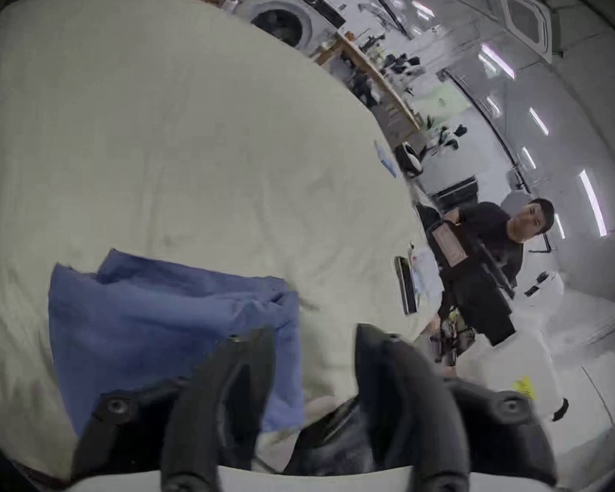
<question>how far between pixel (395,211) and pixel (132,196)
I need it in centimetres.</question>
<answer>~70.1 cm</answer>
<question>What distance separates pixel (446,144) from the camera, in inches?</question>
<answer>Looks like 120.3 in.</answer>
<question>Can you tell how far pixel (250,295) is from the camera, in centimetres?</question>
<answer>Roughly 22.3 cm from the viewpoint.</answer>
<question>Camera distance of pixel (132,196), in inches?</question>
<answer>The camera is 6.3 in from pixel (132,196).</answer>
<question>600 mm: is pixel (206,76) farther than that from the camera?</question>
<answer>no</answer>
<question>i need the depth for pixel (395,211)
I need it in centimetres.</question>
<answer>That's 67.7 cm.</answer>
